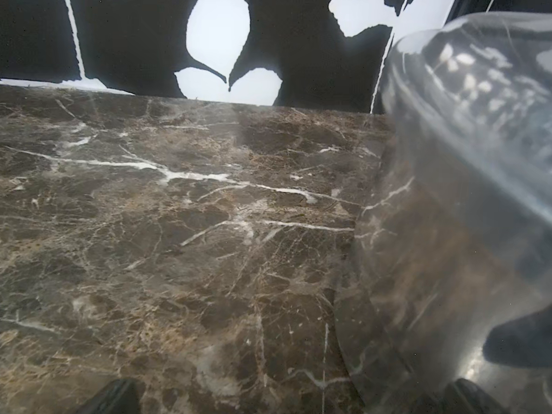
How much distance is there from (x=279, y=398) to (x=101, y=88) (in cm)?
39.0

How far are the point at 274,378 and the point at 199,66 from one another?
0.345 m

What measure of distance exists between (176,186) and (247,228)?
2.97 inches

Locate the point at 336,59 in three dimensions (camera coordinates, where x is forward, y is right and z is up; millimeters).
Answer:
(407, 80, 179)

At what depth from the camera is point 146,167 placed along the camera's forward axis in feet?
0.932

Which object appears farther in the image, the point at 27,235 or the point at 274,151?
the point at 274,151

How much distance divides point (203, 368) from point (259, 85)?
33.6 centimetres

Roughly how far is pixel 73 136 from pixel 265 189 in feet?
0.622

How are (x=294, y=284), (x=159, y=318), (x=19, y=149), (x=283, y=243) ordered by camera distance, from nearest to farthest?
(x=159, y=318), (x=294, y=284), (x=283, y=243), (x=19, y=149)

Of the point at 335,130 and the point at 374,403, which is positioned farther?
the point at 335,130

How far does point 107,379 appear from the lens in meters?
0.160

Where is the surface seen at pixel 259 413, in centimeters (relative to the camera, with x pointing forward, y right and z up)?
(15.8, -0.8, -9.9)

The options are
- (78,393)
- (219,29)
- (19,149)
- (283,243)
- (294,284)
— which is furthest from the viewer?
(219,29)

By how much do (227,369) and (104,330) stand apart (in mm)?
72

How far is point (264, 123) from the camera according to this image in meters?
0.368

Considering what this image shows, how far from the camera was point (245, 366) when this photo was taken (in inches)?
6.86

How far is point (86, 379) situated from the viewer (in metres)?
0.160

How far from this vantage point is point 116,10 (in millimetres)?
347

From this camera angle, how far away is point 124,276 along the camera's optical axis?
20.3 centimetres

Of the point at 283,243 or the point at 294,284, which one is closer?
the point at 294,284

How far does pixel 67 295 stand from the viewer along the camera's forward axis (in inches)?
7.47

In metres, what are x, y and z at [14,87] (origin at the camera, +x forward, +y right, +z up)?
(0.351, -0.285, 0.121)

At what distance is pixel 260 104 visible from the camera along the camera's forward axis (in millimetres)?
427
